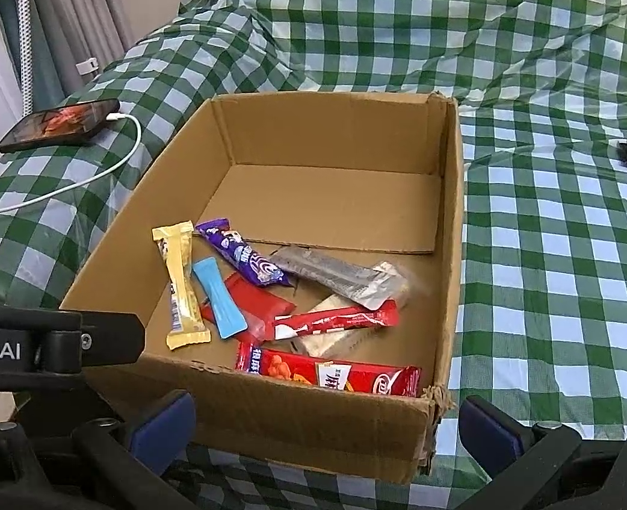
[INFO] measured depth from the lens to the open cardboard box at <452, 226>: 0.317m
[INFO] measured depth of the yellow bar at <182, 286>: 0.395m
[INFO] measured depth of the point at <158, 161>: 0.426m
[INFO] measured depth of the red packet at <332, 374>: 0.323m
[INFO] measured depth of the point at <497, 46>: 0.645m
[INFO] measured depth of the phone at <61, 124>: 0.452m
